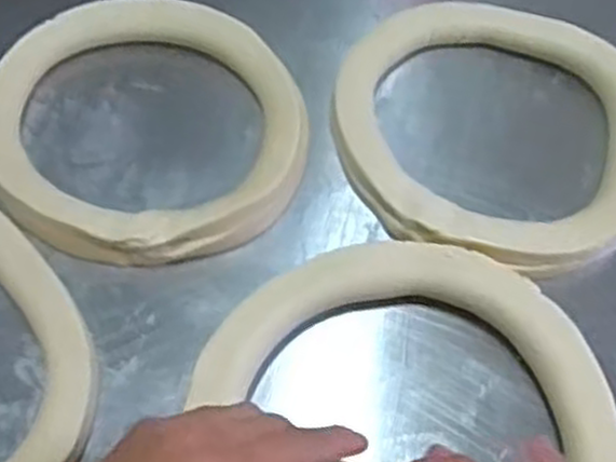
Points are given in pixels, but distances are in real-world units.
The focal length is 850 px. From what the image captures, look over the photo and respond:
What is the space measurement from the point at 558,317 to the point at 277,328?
16.2 cm

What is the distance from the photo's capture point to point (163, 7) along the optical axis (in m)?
0.634

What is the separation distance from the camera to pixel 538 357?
482 millimetres

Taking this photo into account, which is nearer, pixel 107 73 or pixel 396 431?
pixel 396 431

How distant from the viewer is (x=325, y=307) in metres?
0.500

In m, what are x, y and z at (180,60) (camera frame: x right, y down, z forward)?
(-0.096, -0.129, 0.640)

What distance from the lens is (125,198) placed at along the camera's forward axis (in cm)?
57.4

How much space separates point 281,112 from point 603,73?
0.766 feet

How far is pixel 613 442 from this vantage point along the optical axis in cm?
44.8

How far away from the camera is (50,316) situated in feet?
1.642

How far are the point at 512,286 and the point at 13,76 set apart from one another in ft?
1.248

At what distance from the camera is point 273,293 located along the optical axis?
0.491 m

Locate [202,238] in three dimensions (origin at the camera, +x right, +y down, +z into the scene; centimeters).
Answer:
(-6.6, 0.4, 53.1)

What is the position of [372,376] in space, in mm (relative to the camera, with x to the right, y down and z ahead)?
(38, 85, 498)

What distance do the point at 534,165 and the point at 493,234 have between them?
9.1cm

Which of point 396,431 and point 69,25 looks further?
point 69,25

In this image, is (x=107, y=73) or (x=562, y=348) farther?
(x=107, y=73)

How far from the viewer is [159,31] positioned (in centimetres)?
63.7

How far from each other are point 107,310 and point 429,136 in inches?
10.02

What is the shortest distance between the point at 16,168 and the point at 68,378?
0.156 m

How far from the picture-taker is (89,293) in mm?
528
